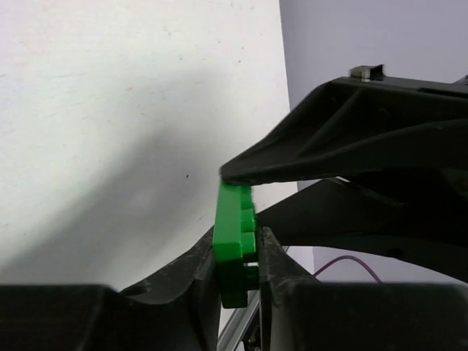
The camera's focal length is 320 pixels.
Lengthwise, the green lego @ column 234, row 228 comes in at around 5.2 cm.
